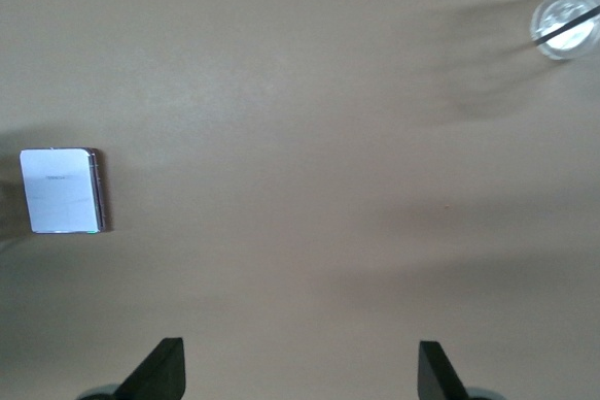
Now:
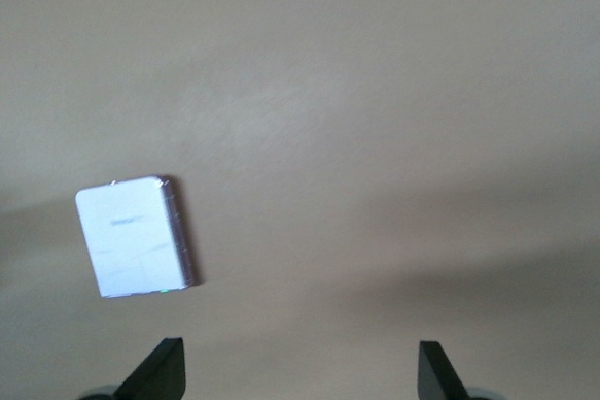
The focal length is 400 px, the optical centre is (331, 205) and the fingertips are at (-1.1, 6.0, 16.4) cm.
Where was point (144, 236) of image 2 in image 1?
[71, 191]
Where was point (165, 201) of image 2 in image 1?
[90, 168]
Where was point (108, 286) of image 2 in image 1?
[38, 223]
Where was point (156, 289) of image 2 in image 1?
[76, 230]
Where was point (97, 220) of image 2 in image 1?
[35, 173]
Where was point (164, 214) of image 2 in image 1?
[89, 177]
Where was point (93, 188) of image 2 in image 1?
[34, 149]
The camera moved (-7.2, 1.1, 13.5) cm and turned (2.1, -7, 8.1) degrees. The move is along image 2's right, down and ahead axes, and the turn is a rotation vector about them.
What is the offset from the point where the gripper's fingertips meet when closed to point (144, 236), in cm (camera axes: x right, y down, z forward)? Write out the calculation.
In image 1: (71, 191)
Lens distortion: small
With the camera's turn undone = (71, 191) rotated by (-2.1, 7, -8.1) degrees = (137, 237)
Disparity in x = 137 − 144 = -7 px, too small to triangulate
Estimated depth ≈ 29.1 cm
Right of the camera = (x − centre x) × depth ÷ focal length = (144 − 331) × 29.1 ÷ 400 = -13.6 cm
Down from the camera = (y − centre y) × depth ÷ focal length = (236 − 205) × 29.1 ÷ 400 = 2.3 cm
From the fingertips = (right, down, depth) − fingertips = (-13.6, 2.3, 29.1) − (-1.1, 6.0, 16.4) = (-12.5, -3.7, 12.7) cm
Between the fingers? no
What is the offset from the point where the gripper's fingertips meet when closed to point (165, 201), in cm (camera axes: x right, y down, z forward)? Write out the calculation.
In image 1: (90, 168)
Lens distortion: small, but there's too little parallax to triangulate reliably
Estimated depth ≈ 28.6 cm
Right of the camera = (x − centre x) × depth ÷ focal length = (165 − 331) × 28.6 ÷ 400 = -11.9 cm
Down from the camera = (y − centre y) × depth ÷ focal length = (201 − 205) × 28.6 ÷ 400 = -0.3 cm
From the fingertips = (right, down, depth) − fingertips = (-11.9, -0.3, 28.6) − (-1.1, 6.0, 16.4) = (-10.8, -6.3, 12.2) cm
Between the fingers? no
